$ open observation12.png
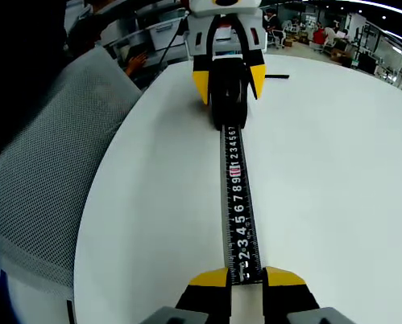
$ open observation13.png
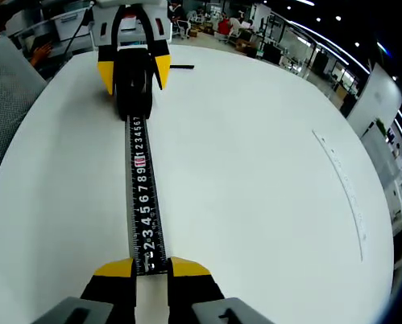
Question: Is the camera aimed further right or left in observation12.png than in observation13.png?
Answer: left

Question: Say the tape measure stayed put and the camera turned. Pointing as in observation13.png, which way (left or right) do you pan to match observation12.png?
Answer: left

